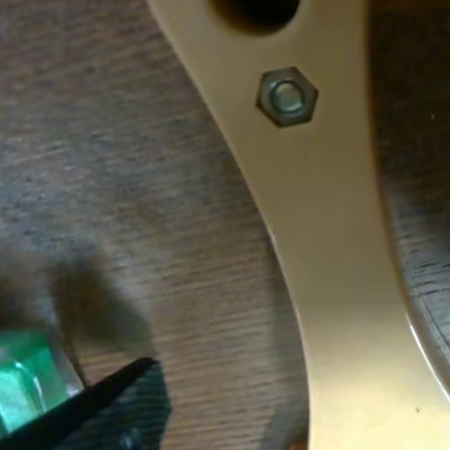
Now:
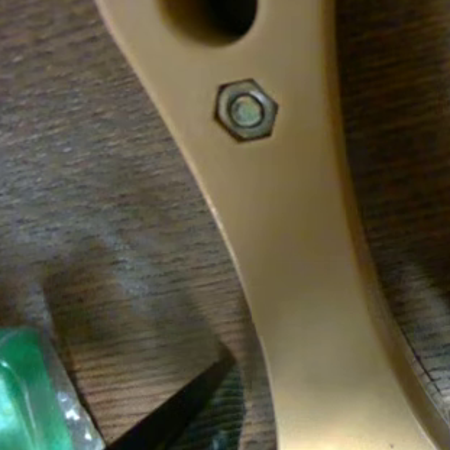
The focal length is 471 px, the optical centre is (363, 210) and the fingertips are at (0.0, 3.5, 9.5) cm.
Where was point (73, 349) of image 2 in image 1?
[78, 346]
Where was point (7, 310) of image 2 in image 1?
[16, 312]
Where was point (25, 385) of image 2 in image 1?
[38, 383]
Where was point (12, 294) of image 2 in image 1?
[20, 298]
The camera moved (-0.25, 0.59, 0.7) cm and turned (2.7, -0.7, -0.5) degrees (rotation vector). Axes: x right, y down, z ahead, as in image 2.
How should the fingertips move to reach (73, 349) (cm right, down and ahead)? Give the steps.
Match in image 1: (78, 346)
Lens distortion: small
Without the rotation = (78, 346) rotated by (-2.7, 0.7, 0.5) degrees = (80, 367)
Disparity in y = 367 − 349 = 18 px
Pixels from centre = 367 − 210 = 157 px
Depth = (focal length × move down − pixels from centre × move ahead) / disparity = (471 × 0.59 − 157 × 0.7) / 18 = (277.89 − 109.9) / 18 = 167.99 / 18 = 9.3 cm
Right of the camera = (x − centre x) × depth / focal length = (73 − 363) × 9.3 / 471 = -5.7 cm
Down from the camera = (y − centre y) × depth / focal length = (349 − 210) × 9.3 / 471 = 2.7 cm
From the fingertips = (right, down, depth) − fingertips = (-5.7, 2.7, 9.3) − (0.0, 3.5, 9.5) = (-5.7, -0.8, -0.2) cm
Between the fingers? no
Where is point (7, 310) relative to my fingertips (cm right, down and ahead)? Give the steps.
Match in image 1: (16, 312)
Lens distortion: small
Without the rotation = (16, 312) rotated by (-2.7, 0.7, 0.5) degrees = (20, 331)
Disparity in y = 331 − 310 = 21 px
Pixels from centre = 331 − 210 = 121 px
Depth = (focal length × move down − pixels from centre × move ahead) / disparity = (471 × 0.59 − 121 × 0.7) / 21 = (277.89 − 84.7) / 21 = 193.19 / 21 = 9.2 cm
Right of the camera = (x − centre x) × depth / focal length = (7 − 363) × 9.2 / 471 = -7.0 cm
Down from the camera = (y − centre y) × depth / focal length = (310 − 210) × 9.2 / 471 = 2.0 cm
From the fingertips = (right, down, depth) − fingertips = (-7.0, 2.0, 9.2) − (0.0, 3.5, 9.5) = (-7.0, -1.5, -0.3) cm
Between the fingers? no
